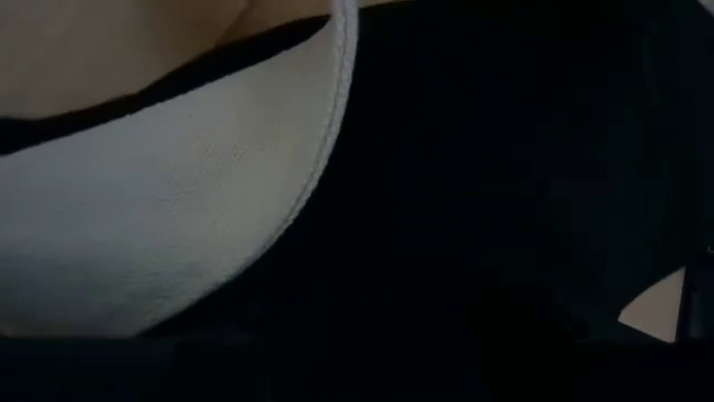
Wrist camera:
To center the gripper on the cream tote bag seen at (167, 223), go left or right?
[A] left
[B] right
A

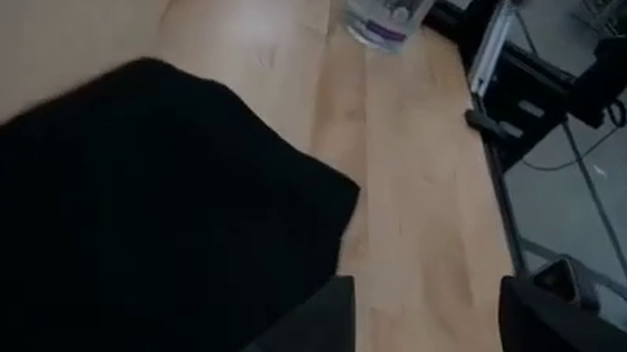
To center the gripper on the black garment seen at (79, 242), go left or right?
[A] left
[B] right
A

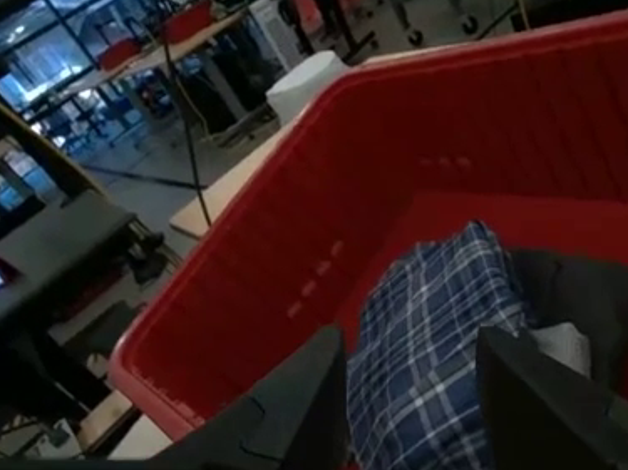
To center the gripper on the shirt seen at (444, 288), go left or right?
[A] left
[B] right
B

